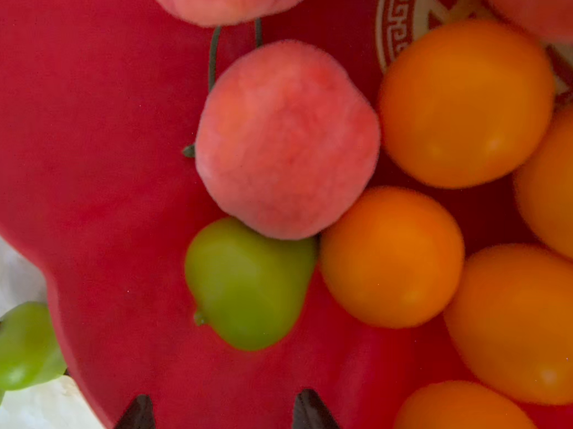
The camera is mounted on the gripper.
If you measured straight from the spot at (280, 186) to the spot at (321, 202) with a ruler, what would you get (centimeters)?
0.9 centimeters
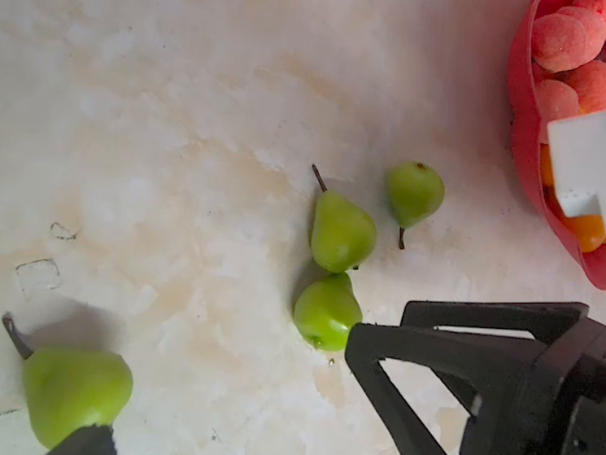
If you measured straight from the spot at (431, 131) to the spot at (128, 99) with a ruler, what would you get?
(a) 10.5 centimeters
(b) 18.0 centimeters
(b)
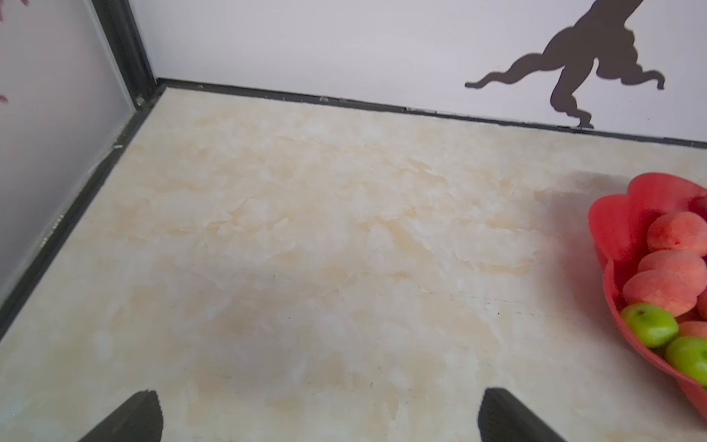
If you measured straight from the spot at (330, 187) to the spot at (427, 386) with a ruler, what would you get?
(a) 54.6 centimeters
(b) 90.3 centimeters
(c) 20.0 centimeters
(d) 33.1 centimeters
(c)
